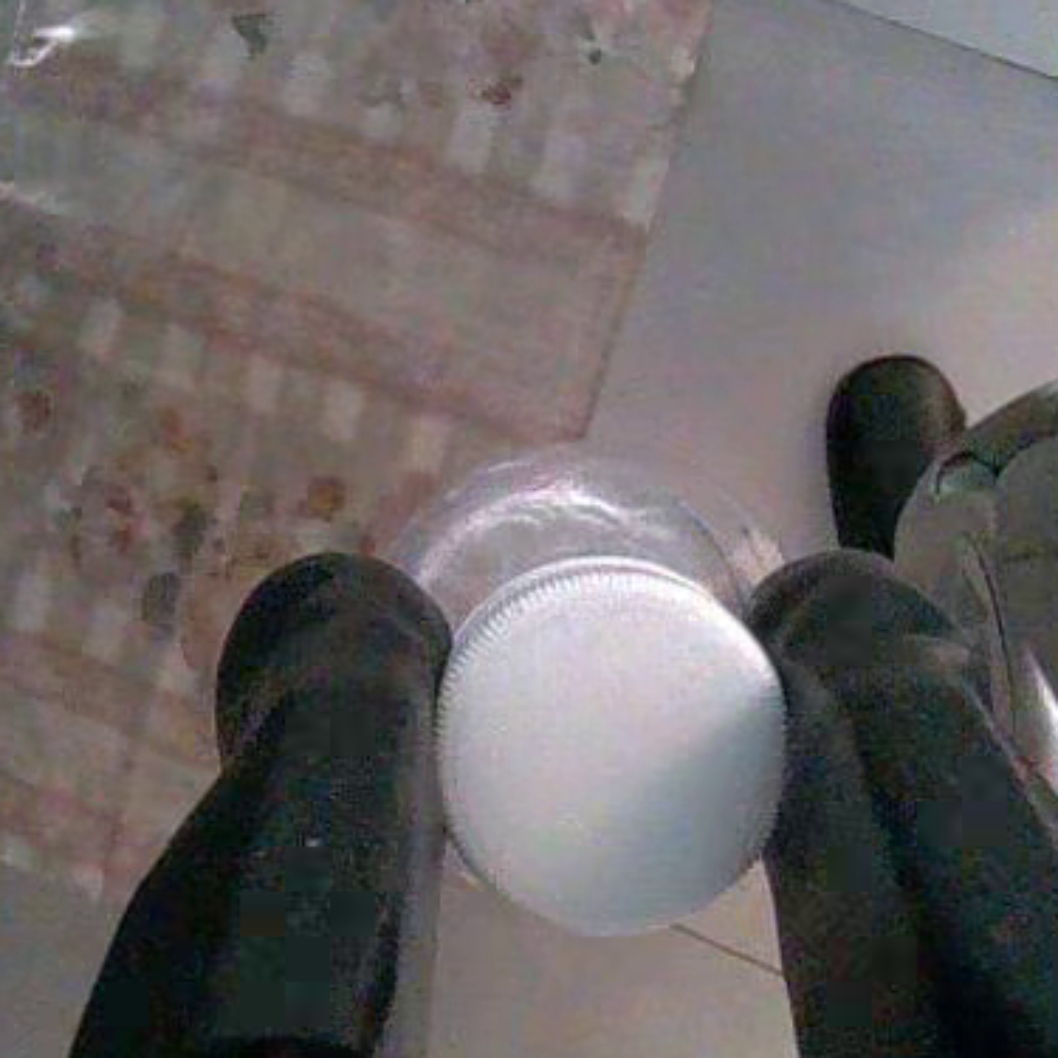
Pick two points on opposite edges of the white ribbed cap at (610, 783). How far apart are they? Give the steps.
Actual span ≈ 3.0 cm
Endpoints: (610, 560), (610, 932)
Span in the image = 932 - 560 = 372 px
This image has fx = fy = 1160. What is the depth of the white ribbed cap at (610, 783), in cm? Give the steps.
Distance from the camera = focal length × actual span / span in the image = 1160 × 3.0 / 372 = 9.4 cm
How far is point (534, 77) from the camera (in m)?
0.616
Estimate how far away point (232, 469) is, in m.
0.683
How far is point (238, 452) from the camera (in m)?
0.681
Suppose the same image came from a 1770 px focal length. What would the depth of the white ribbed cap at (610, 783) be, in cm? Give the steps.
Distance from the camera = focal length × actual span / span in the image = 1770 × 3.0 / 372 = 14.3 cm
